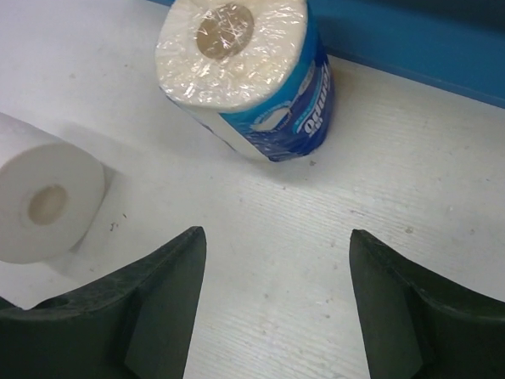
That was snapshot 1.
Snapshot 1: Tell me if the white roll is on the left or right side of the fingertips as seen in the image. left
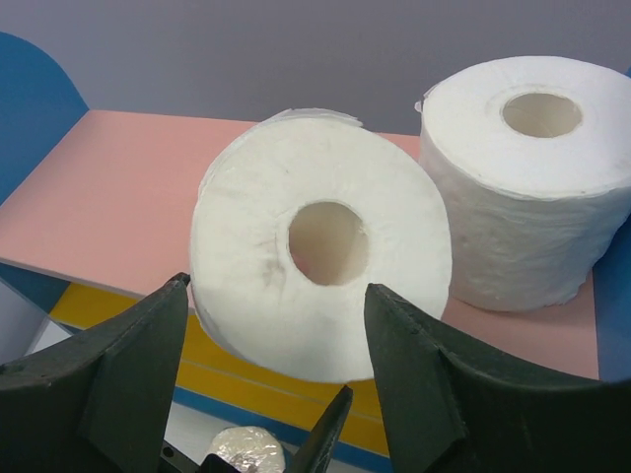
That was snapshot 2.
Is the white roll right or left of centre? right
